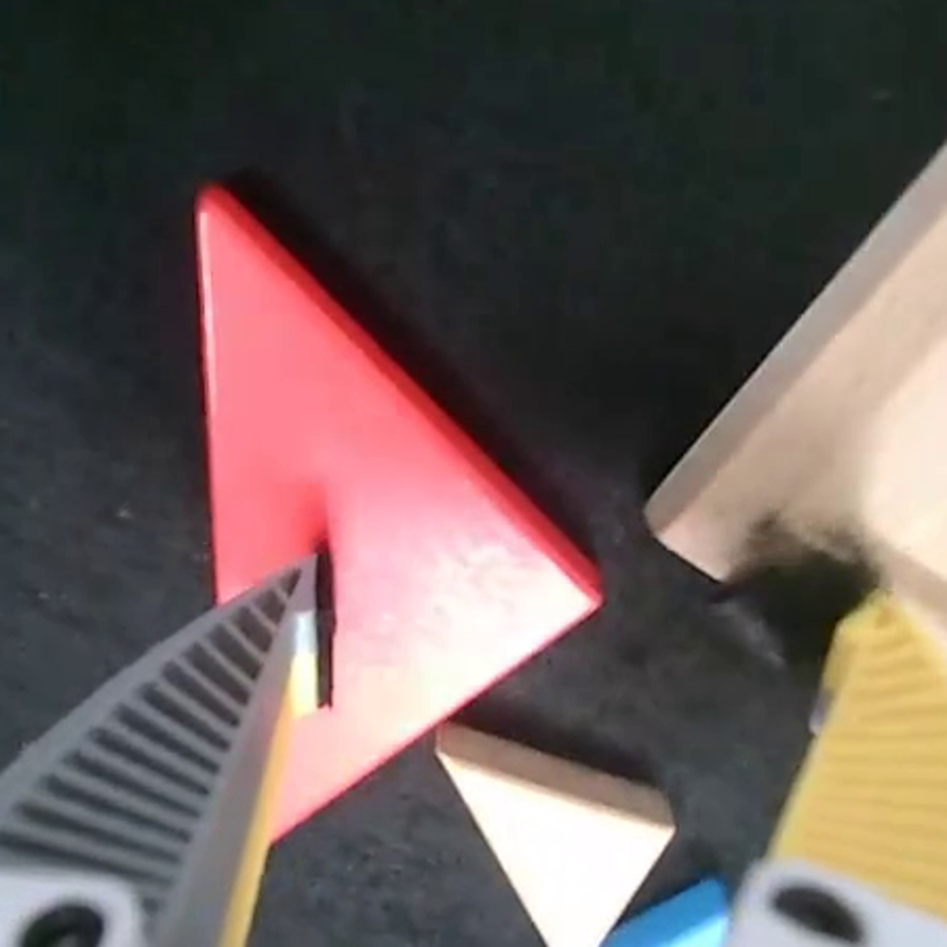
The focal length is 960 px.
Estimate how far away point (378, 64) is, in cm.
10.2
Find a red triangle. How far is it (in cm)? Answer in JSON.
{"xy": [378, 471], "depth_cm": 11.5}
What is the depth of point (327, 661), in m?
0.122
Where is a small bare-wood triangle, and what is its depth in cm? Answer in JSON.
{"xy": [566, 829], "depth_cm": 12.8}
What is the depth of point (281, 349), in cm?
10.9
